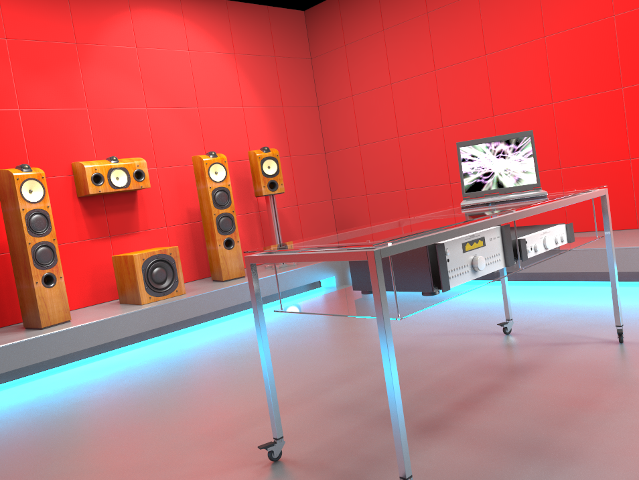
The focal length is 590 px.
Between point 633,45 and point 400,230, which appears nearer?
point 400,230

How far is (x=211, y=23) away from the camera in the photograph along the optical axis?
5.41m

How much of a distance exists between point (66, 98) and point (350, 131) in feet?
8.89

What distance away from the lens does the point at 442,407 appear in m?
2.17

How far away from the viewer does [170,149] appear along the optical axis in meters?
5.06

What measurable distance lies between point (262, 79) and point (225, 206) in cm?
166

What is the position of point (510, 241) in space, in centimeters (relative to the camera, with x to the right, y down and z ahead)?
(65, 1, 202)

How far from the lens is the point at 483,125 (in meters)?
4.95

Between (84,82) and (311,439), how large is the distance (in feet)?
11.9

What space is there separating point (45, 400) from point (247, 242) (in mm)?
2746

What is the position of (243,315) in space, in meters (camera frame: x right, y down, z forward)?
(-0.59, 0.58, 4.57)

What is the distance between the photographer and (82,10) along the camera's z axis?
4590mm

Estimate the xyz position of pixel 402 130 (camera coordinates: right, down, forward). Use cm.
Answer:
(78, -103, 556)

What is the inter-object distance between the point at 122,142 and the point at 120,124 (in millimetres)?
146

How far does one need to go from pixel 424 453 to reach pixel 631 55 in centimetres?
347

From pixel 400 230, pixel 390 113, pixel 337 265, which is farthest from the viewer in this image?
pixel 390 113

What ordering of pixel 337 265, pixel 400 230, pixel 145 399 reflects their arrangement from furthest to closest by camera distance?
pixel 337 265
pixel 145 399
pixel 400 230

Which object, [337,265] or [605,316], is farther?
[337,265]

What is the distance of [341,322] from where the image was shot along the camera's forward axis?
12.6 ft

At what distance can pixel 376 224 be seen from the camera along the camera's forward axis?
7.37ft

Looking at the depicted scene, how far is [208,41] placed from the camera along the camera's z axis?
5.38 meters

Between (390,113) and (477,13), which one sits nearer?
(477,13)

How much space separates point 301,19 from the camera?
20.3ft
